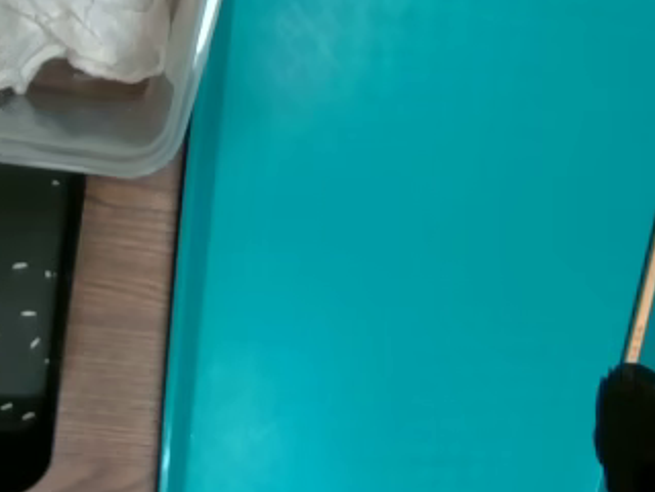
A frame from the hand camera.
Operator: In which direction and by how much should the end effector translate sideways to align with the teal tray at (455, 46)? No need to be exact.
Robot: 9 cm right
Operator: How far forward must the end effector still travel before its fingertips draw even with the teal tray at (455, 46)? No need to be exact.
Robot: 27 cm
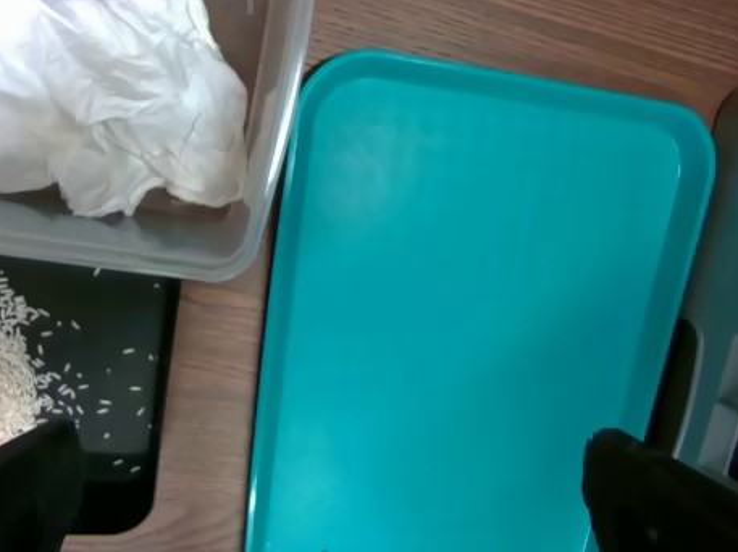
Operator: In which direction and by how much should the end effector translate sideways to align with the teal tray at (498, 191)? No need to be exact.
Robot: 11 cm right
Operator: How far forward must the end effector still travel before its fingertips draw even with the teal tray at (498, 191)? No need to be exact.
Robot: 27 cm
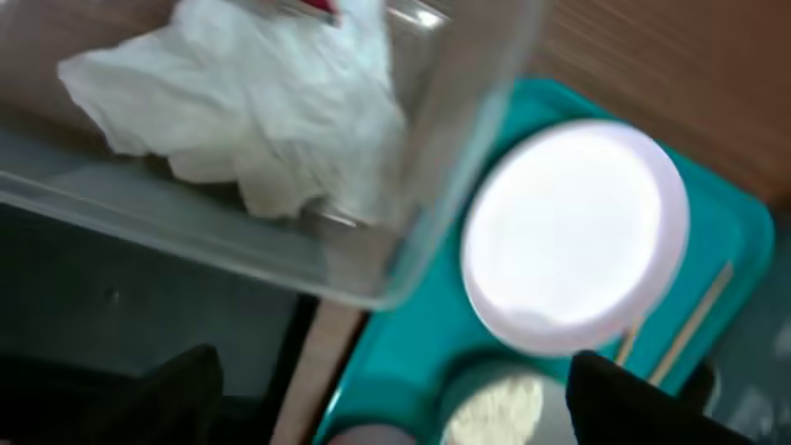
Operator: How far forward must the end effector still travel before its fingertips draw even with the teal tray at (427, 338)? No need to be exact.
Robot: 18 cm
